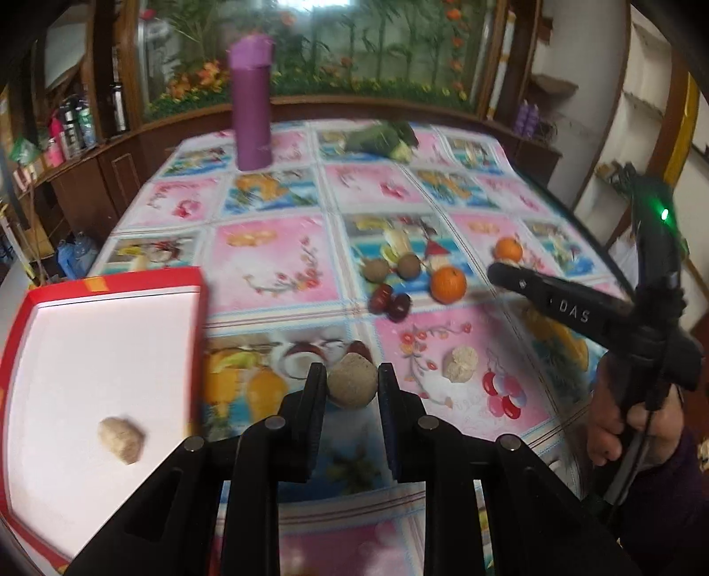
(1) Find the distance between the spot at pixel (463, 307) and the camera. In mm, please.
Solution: 239 millimetres
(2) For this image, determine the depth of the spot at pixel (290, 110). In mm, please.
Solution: 1002 millimetres
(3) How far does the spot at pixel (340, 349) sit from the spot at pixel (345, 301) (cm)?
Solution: 4.7 centimetres
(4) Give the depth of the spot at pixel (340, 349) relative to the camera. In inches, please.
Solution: 8.0 inches
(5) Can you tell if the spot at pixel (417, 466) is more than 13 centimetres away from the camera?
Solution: no
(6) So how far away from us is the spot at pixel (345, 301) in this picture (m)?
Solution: 0.233 metres
